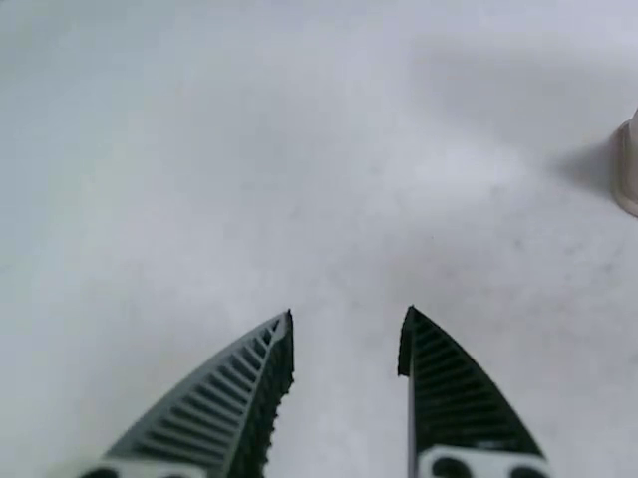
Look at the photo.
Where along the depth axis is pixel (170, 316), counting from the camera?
23.5 centimetres
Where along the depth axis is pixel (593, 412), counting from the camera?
18.2 centimetres
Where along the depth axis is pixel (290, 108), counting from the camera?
31.2 centimetres
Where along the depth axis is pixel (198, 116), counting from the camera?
32.2 centimetres
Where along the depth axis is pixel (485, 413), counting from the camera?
8.8 centimetres
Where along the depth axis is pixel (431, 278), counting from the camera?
22.4 centimetres
